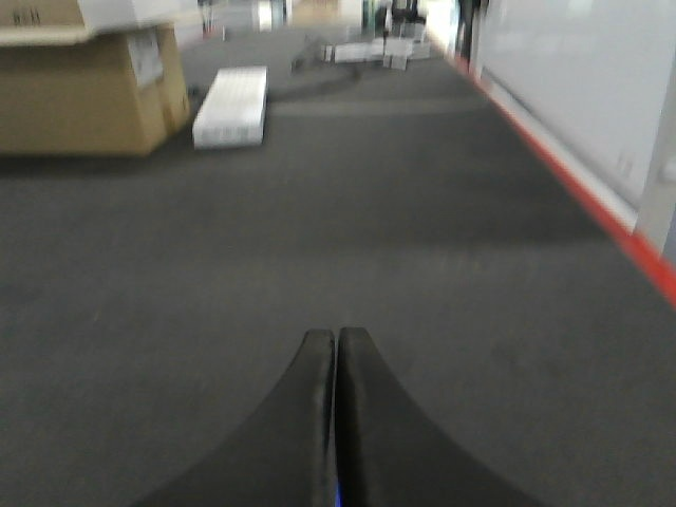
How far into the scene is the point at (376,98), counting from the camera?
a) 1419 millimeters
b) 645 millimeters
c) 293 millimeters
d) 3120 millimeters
a) 1419 millimeters
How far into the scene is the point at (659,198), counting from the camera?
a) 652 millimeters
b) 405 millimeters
a) 652 millimeters
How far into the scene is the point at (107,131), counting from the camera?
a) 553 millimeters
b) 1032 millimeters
b) 1032 millimeters
